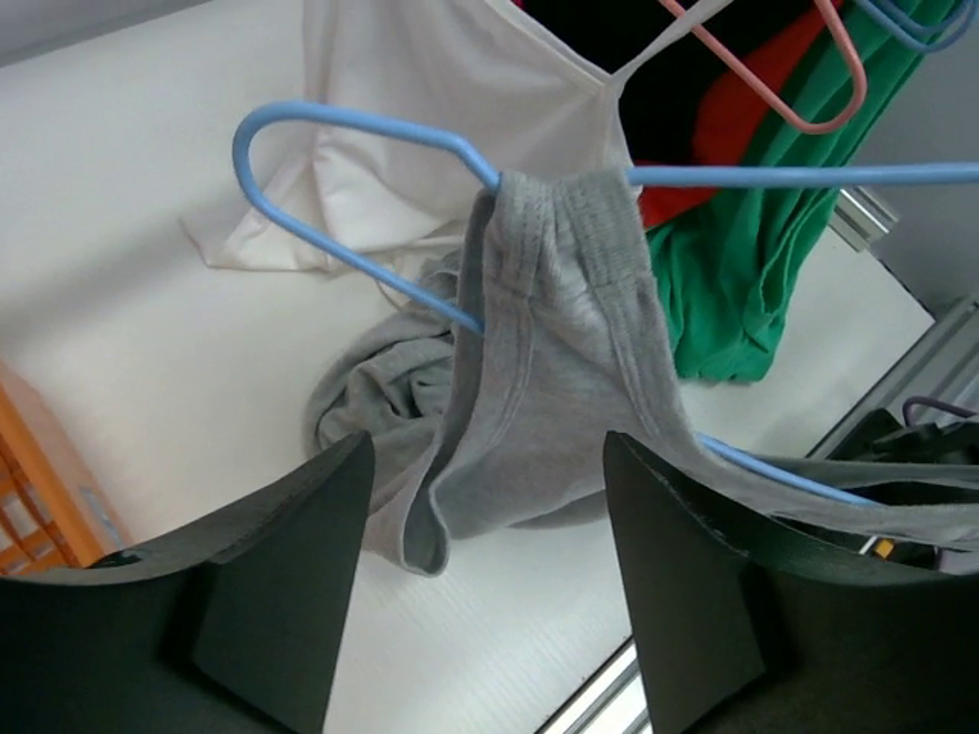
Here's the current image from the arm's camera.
### Determine which of the green cloth at pixel (728, 256) and the grey garment at pixel (572, 363) is farther from the gripper's fingertips and name it.
green cloth

### Which horizontal direction, as seen in the wrist camera image, should the orange basket at pixel (58, 520) be moved so it's aligned with the gripper?
right

### Measured directly from the gripper's fingertips, is the black garment at pixel (609, 31) at most 54 centimeters away?
Yes

### If someone dragged the green cloth at pixel (728, 256) to the orange basket at pixel (58, 520), would that drag bring the object closer to the camera or farther from it?
closer

### Direction in the image for moving the green cloth at pixel (728, 256) to the orange basket at pixel (58, 520)? Answer up or down.
down

